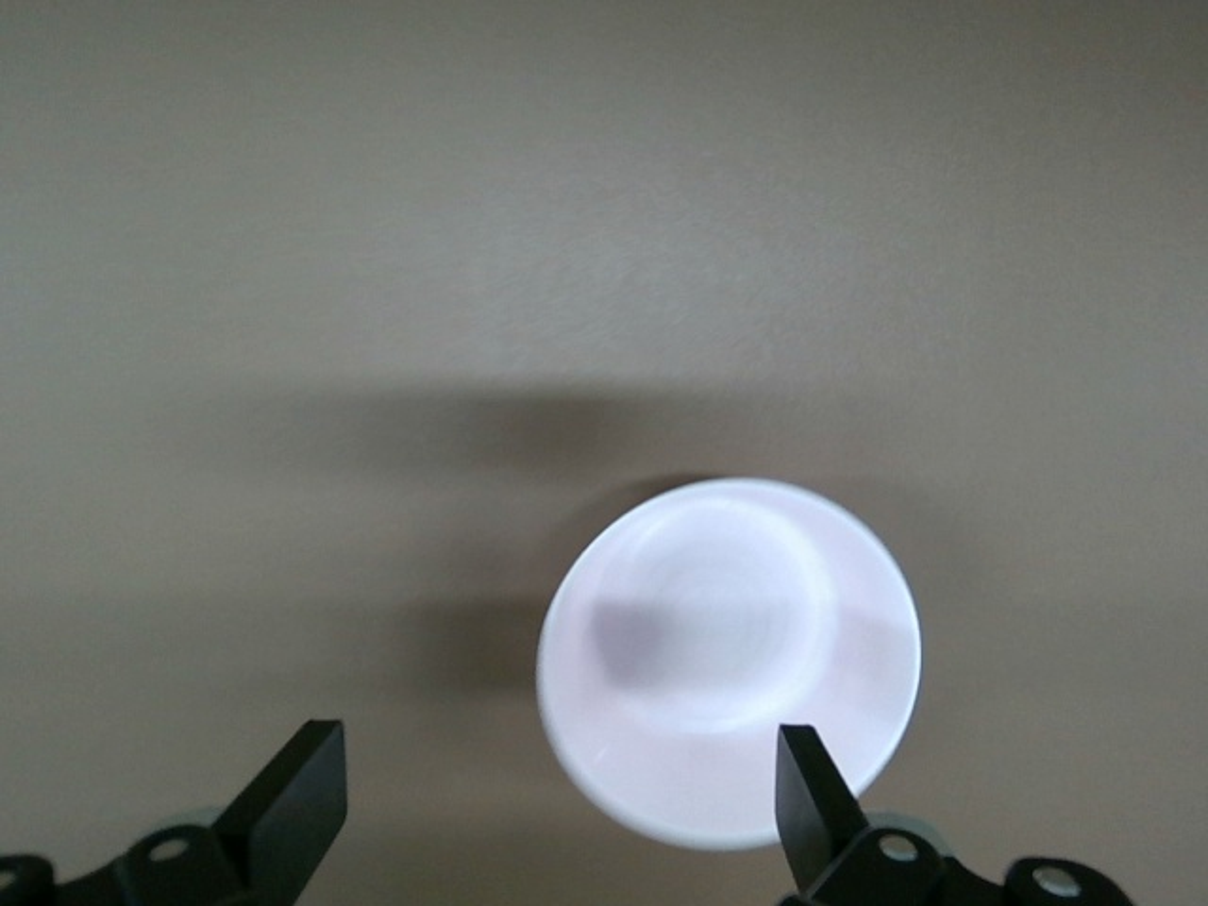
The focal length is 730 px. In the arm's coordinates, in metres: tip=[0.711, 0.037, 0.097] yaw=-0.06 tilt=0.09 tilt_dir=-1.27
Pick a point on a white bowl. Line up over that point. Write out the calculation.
White bowl: pixel (737, 608)
Going straight down, the gripper lands at: (572, 593)
Gap right in the picture ≈ 0.061 m
Gap up in the picture ≈ -0.011 m
Picture right, in the arm's axes = (cos(yaw), sin(yaw)) = (cos(-0.06), sin(-0.06)) = (0.998, -0.060)
Picture up, in the arm's axes = (-sin(yaw), cos(yaw)) = (0.060, 0.998)
Move = gap right × picture right + gap up × picture up = 0.061 × (0.998, -0.060) + (-0.011) × (0.060, 0.998) = (0.060, -0.015) m
Goal = tip + move = (0.711, 0.037) + (0.060, -0.015) = (0.771, 0.022) m
Distance to move = √(0.060² + (-0.015)²) = 0.062 m
Lined up before the move (within 0.02 m)? 0.062 ≥ 0.02, so no
